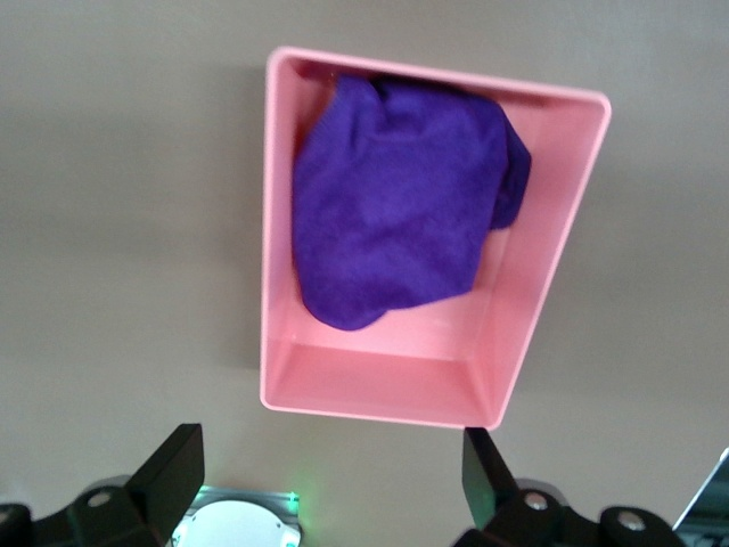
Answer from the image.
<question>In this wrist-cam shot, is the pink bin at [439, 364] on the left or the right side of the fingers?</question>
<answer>right</answer>
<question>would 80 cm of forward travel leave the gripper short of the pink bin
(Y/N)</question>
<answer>N</answer>
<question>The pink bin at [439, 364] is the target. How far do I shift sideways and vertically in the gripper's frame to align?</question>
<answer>right by 9.8 cm, down by 8.5 cm</answer>
